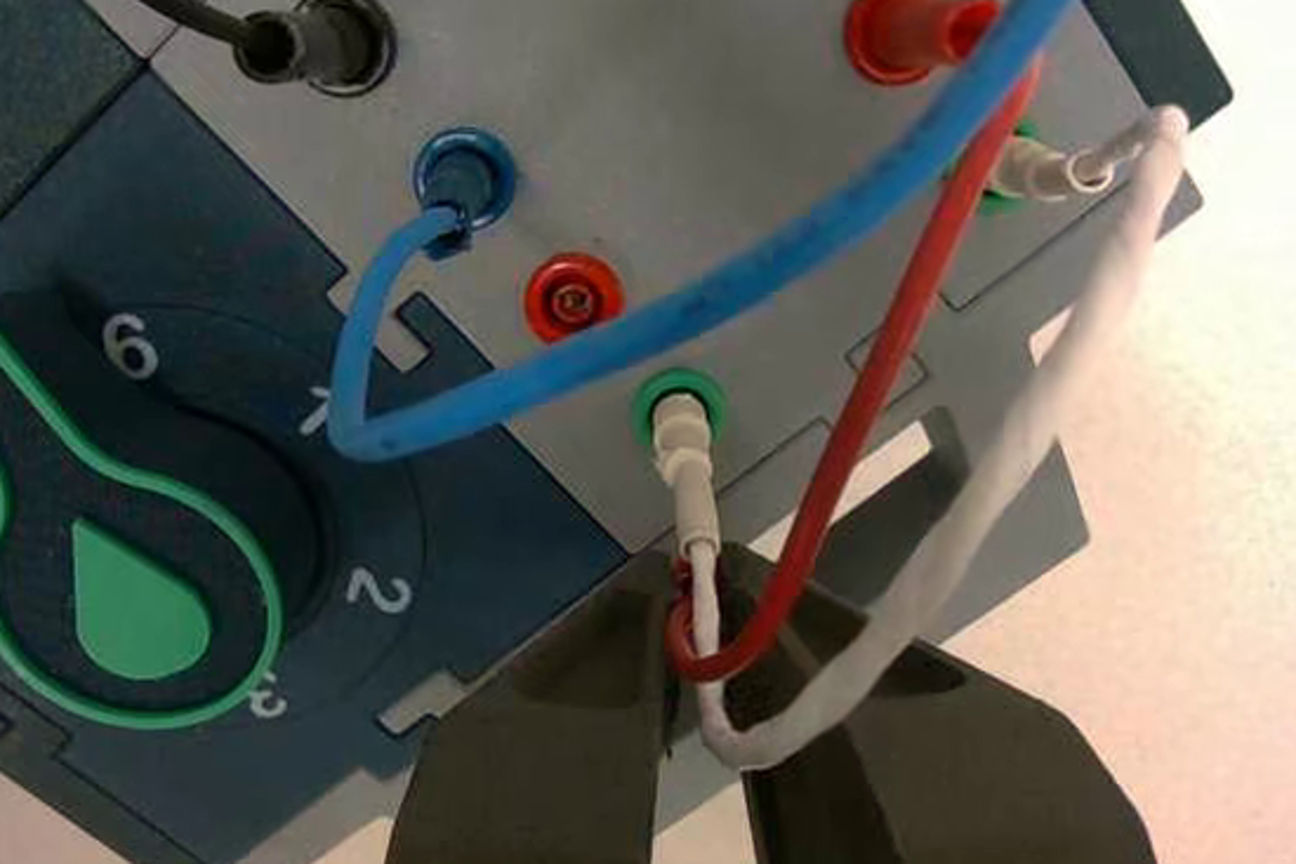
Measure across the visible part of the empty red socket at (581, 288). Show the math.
Physical size ~ 1.4 cm
Edge pixels: (523, 311), (615, 275)
Size in pixels = sqrt((615 - 523)**2 + (311 - 275)**2) = 99 px
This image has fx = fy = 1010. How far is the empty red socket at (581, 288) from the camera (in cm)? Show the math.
Depth = focal length * physical size / size in pixels = 1010 * 1.4 / 99 = 14.3 cm
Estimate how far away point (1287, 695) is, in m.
0.284
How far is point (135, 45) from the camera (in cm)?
13.0
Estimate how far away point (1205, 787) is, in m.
0.296
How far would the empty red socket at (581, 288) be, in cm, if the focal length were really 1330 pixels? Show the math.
Depth = focal length * physical size / size in pixels = 1330 * 1.4 / 99 = 18.8 cm
